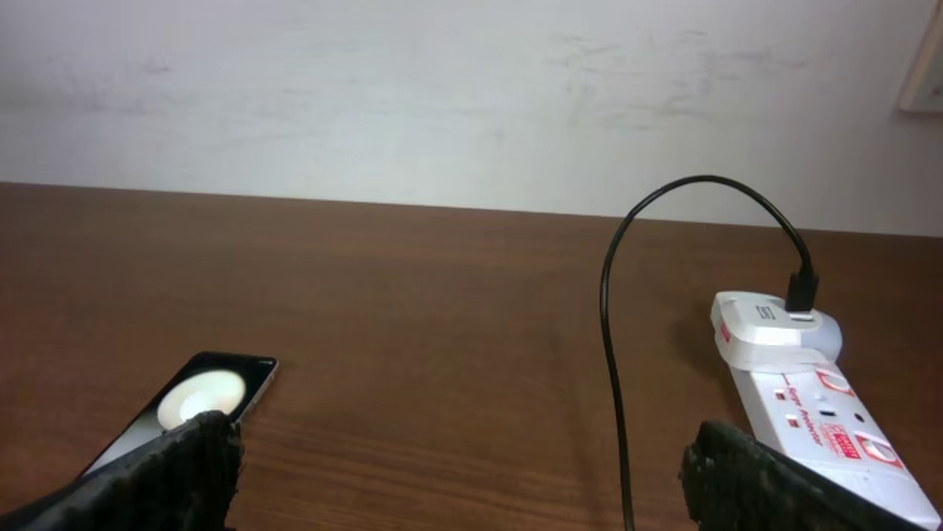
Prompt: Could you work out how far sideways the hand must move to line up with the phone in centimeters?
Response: 18.0 left

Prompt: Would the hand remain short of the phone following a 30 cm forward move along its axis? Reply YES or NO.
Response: NO

